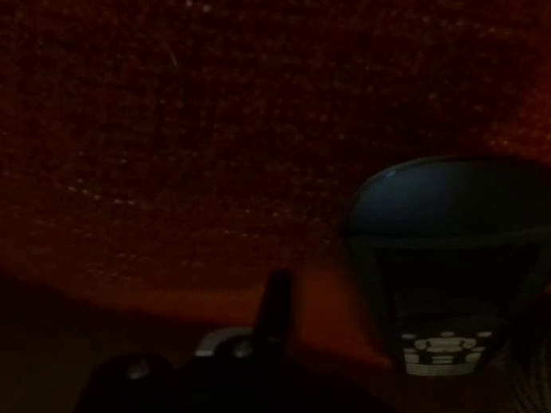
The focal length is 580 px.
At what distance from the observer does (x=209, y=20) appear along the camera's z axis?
0.155 meters

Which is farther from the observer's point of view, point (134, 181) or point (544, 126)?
point (134, 181)

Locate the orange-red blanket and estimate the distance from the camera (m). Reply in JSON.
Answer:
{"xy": [234, 90], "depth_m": 0.162}

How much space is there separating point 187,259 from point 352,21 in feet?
0.329

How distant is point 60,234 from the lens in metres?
0.210

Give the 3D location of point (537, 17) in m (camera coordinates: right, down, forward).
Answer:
(0.068, -0.049, 0.145)

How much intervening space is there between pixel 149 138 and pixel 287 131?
40 mm

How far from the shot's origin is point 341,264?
0.196 m

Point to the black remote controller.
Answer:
(448, 274)

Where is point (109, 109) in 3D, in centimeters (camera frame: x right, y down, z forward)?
(-4.6, -2.7, 17.0)

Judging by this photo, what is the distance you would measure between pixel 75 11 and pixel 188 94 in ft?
0.113

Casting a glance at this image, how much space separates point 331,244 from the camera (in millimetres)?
189

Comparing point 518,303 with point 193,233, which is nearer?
point 518,303

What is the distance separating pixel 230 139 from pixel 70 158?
50 mm

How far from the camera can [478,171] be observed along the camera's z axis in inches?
5.57

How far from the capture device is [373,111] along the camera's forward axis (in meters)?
0.160

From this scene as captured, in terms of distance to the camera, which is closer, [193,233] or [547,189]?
[547,189]

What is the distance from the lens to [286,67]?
0.158 metres

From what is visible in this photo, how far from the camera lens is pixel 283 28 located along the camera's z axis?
0.506ft
